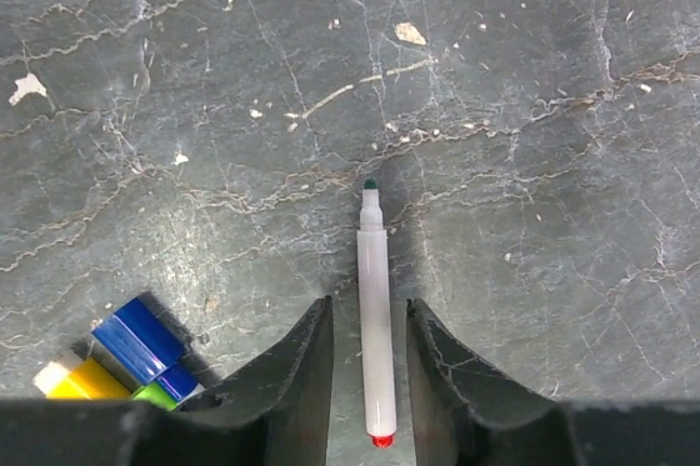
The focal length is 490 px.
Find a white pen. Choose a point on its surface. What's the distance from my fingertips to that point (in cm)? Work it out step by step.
Where the fingertips would meet: pixel (370, 315), depth ≈ 14.9 cm
White pen: pixel (371, 236), depth ≈ 14.8 cm
Ahead = object depth − fingertip depth = 14.8 − 14.9 = -0.1 cm
Right of the fingertips ≈ 0.1 cm
Down from the fingertips ≈ -2.4 cm
Total distance = √(ahead² + right² + down²) = √((-0.1)² + 0.1² + (-2.4)²) = 2.4 cm
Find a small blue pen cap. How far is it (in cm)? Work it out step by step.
Pixel: (133, 334)
Edge pixels: (113, 313), (165, 369)
Size in pixels = √((165 − 113)² + (369 − 313)²) = 76 px
Real size ≈ 2.2 cm
Depth = focal length × real size / size in pixels = 490 × 2.2 / 76 = 14.2 cm
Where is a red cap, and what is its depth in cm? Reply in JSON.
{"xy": [380, 440], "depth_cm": 16.3}
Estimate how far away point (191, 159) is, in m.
0.14
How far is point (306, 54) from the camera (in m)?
0.14
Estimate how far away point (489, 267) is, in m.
0.16
